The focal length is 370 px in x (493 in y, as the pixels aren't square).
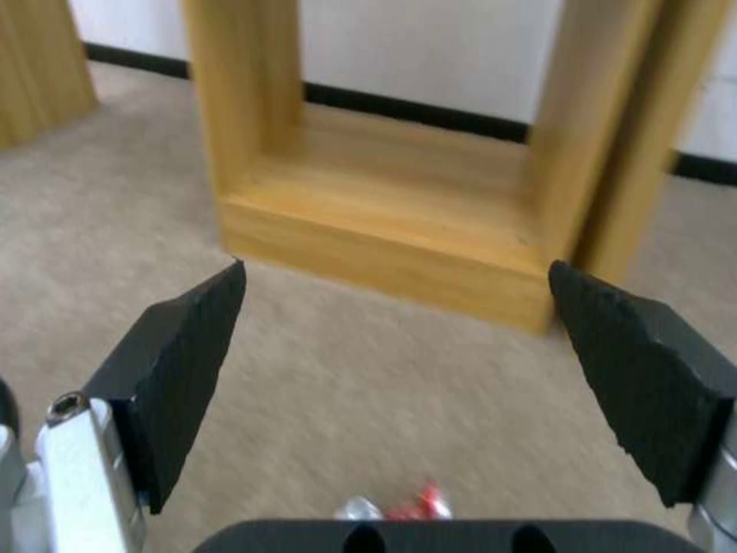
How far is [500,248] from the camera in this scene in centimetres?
60.9

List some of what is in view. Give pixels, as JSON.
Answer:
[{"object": "can", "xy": [403, 507]}]

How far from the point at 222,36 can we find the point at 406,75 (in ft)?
2.205

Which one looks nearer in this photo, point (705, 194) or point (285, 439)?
point (285, 439)

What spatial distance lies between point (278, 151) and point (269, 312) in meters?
0.274

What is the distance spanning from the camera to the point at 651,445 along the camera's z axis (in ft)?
0.275

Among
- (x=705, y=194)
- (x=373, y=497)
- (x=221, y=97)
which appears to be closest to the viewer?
(x=373, y=497)

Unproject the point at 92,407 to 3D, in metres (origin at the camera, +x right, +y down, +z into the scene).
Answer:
(-0.053, 0.019, 0.071)

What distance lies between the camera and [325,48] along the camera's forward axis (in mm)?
1161

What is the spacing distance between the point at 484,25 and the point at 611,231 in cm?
69.8

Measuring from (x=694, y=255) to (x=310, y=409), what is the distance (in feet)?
2.796

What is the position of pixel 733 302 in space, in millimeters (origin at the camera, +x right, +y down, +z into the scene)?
(708, 39, 715)

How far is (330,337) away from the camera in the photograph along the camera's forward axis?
59.4 centimetres

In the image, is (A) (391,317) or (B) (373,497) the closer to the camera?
(B) (373,497)

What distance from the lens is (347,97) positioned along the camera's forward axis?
47.10 inches

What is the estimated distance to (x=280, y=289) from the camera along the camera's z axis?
64.7 centimetres

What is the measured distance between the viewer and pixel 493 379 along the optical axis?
569 mm

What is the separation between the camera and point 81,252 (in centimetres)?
66.0
